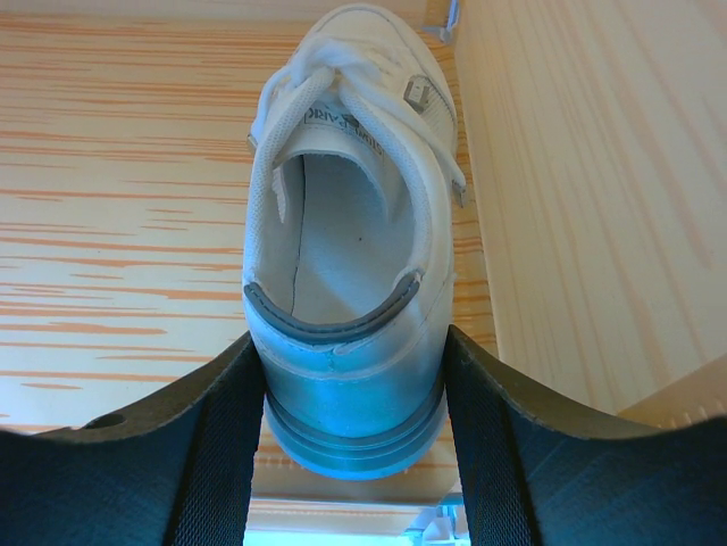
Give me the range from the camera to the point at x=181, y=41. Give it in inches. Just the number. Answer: 12
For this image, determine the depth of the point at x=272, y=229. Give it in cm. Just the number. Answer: 13
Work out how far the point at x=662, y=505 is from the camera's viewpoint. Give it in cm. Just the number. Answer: 4
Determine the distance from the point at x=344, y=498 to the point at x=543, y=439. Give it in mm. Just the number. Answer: 100
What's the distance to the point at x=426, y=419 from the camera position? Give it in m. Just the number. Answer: 0.13
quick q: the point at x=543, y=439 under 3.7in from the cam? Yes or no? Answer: yes
